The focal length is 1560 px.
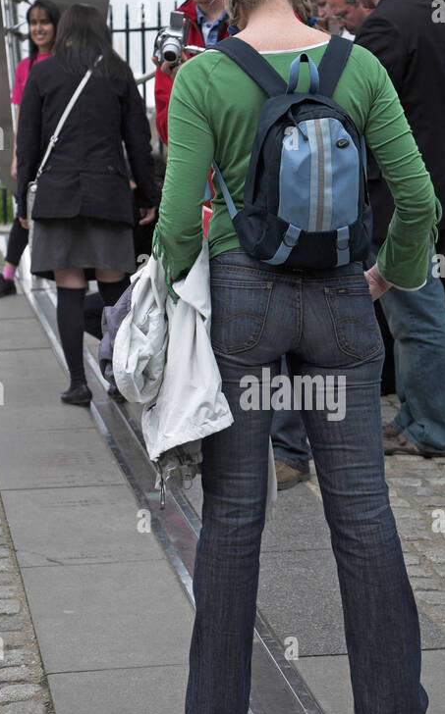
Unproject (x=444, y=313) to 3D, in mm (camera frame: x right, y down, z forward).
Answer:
(980, -193, 6882)

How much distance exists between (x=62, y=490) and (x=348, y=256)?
3314 mm

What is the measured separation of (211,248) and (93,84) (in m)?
4.22

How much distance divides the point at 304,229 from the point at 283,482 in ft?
10.5

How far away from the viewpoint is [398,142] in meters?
3.67

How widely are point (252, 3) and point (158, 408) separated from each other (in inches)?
37.7

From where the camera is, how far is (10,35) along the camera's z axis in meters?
12.7

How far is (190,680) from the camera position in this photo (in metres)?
3.89

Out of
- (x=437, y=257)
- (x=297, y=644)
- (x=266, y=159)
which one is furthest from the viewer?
(x=437, y=257)

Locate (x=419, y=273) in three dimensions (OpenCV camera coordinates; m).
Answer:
(0.49, -0.21, 3.86)

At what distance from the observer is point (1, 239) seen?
51.3 feet

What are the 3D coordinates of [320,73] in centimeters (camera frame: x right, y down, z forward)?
(22, -64, 356)

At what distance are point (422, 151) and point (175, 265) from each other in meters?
3.39

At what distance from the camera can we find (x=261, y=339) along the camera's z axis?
3.62m

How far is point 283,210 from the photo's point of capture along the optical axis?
3453 mm

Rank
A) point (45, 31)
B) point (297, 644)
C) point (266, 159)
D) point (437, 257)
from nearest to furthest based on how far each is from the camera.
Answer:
point (266, 159), point (297, 644), point (437, 257), point (45, 31)

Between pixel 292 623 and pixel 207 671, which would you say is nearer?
pixel 207 671

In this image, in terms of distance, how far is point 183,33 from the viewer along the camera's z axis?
6694mm

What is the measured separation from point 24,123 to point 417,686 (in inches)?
184

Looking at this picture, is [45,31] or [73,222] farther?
[45,31]

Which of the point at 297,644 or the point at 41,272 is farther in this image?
the point at 41,272

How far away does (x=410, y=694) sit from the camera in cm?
379

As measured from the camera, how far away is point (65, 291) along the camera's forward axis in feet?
26.2
